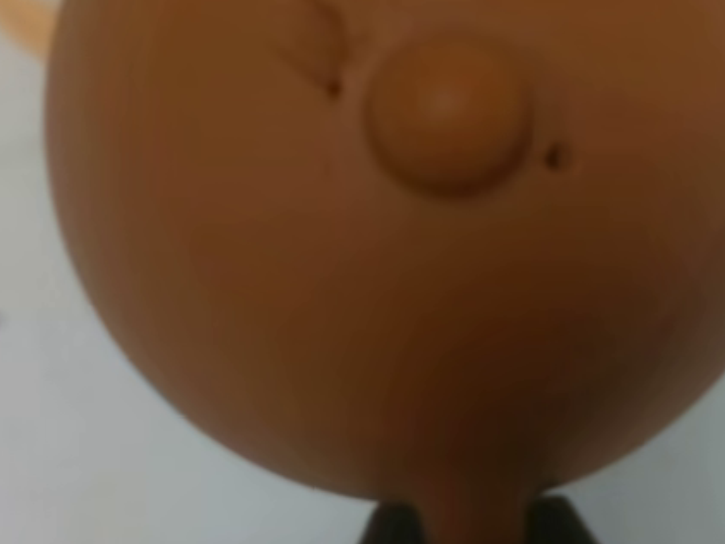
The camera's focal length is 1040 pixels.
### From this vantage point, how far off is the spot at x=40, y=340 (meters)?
I'd say 0.225 m.

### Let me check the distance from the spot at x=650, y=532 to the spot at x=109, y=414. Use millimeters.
Roughly 137 mm in a straight line.

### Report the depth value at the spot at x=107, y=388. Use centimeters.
It's 22.6 cm away.

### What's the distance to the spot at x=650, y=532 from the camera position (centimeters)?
That's 26.3 cm.

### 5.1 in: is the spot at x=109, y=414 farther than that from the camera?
Yes.

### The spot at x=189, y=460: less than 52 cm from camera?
Yes.

